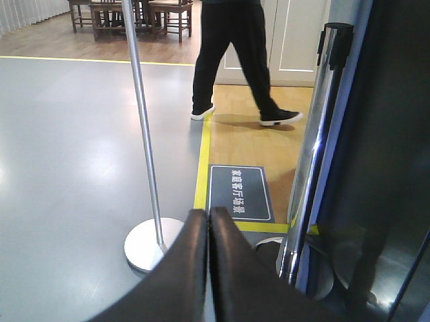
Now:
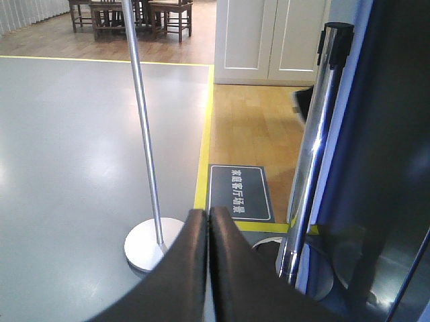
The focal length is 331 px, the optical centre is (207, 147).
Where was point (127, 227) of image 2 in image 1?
[127, 227]
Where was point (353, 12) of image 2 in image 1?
[352, 13]
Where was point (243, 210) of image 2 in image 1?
[243, 211]
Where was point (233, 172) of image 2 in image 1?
[233, 172]
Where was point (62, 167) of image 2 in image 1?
[62, 167]
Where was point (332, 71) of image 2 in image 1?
[332, 71]
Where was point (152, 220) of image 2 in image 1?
[152, 220]
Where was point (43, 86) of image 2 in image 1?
[43, 86]
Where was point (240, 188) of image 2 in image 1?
[240, 189]
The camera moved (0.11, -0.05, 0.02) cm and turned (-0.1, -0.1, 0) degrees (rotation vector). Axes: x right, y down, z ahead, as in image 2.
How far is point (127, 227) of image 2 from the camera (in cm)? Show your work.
Match in image 1: (127, 227)
Lens distortion: small
With the camera's turn undone = (127, 227) rotated by (0.1, 0.1, 0) degrees = (128, 226)
Disparity in x = 128 - 127 = 1 px, too small to triangulate
Depth by eye ≈ 140.4 cm
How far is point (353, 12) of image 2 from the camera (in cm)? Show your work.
Match in image 1: (352, 13)
Lens distortion: small
With the camera's turn undone = (352, 13) rotated by (0.1, 0.1, 0) degrees = (353, 12)
Disparity in x = 353 - 353 = 0 px, too small to triangulate
Depth by eye ≈ 95.3 cm
